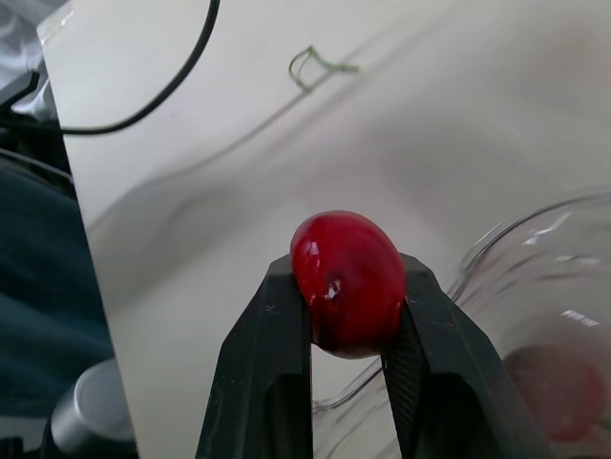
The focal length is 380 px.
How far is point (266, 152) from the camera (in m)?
0.240
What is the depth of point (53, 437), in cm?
32.7
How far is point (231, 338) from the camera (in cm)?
6.3
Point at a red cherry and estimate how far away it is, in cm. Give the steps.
Pixel: (348, 272)
Edges: (331, 211), (372, 354)
Span in pixels = sqrt((372 - 331)^2 + (354 - 211)^2) = 149 px
True span ≈ 2.9 cm
Distance = focal length * true span / span in pixels = 380 * 2.9 / 149 = 7.4 cm
